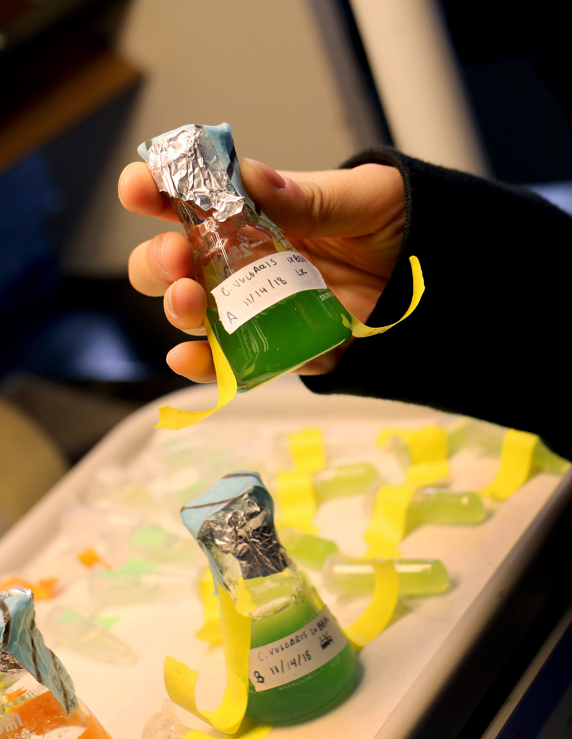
End to end, the aluminum foil cap at column 198, row 168 spans about 4.3cm.
To grasp the aluminum foil cap at column 198, row 168, the gripper must open about 2.9cm.
The distance of the curled yellow tape at column 228, row 374 from the aluminum foil cap at column 198, row 168 is about 6.9cm.
